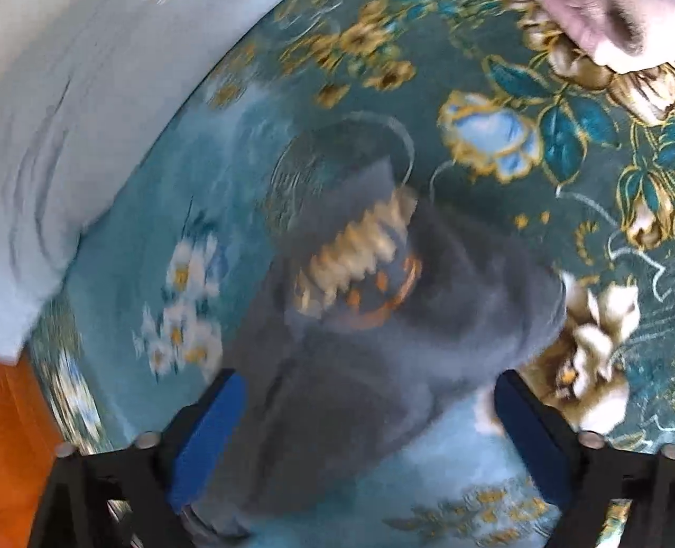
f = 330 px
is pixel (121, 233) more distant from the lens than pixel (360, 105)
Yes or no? Yes.
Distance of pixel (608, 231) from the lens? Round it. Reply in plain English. In camera coordinates, pixel (608, 231) has a depth of 18 cm.
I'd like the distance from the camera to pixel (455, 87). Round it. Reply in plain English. Pixel (455, 87) is at a depth of 22 cm.
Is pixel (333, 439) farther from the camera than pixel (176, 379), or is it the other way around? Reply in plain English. Of pixel (333, 439) and pixel (176, 379), the one sitting further away is pixel (176, 379).
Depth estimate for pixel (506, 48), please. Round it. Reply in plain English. The depth of pixel (506, 48) is 20 cm.
